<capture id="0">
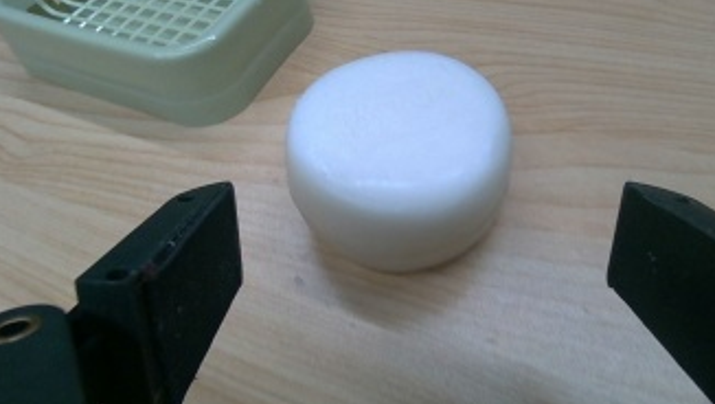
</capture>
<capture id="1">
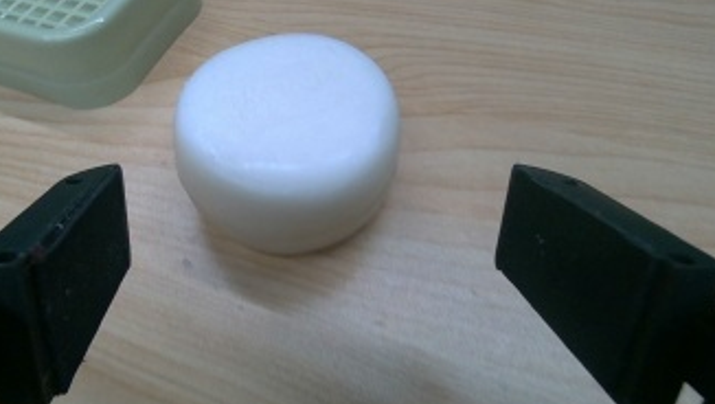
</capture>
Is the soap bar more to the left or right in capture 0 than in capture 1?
Right

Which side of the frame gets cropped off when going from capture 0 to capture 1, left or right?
Left

